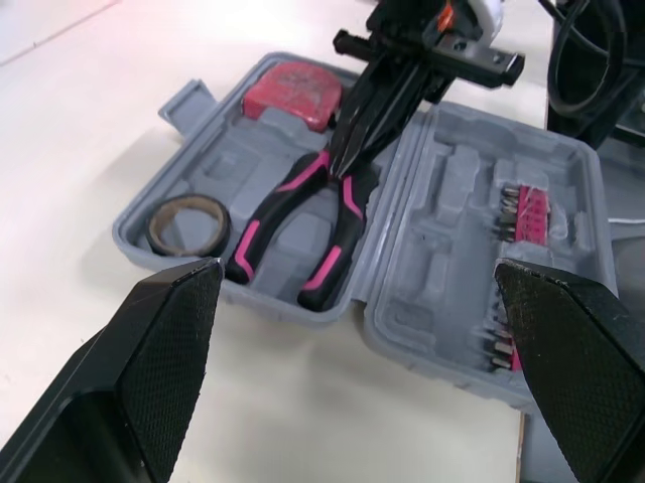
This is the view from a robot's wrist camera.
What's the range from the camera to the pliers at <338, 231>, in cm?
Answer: 20.3
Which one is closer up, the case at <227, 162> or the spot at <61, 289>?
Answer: spot at <61, 289>
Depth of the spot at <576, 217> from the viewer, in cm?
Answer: 24.1
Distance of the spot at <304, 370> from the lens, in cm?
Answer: 18.1
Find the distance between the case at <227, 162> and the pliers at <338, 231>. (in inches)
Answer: 3.6
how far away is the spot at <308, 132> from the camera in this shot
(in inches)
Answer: 10.3
